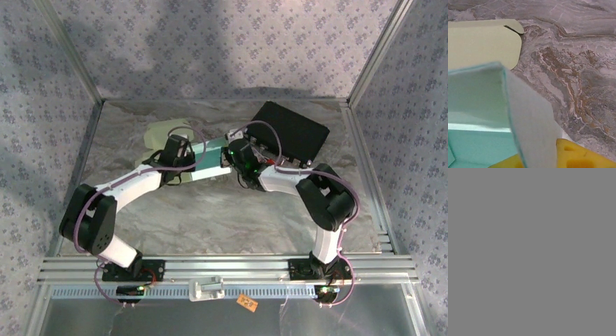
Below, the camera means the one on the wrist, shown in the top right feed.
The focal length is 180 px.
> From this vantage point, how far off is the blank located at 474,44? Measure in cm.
32.0 centimetres
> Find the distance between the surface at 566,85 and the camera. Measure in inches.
9.4 inches
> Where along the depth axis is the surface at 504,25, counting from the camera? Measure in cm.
32.0 centimetres
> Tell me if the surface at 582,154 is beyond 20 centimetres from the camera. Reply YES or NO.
NO
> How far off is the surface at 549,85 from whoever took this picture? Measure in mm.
246 millimetres
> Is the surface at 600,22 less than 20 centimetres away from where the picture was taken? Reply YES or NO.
NO
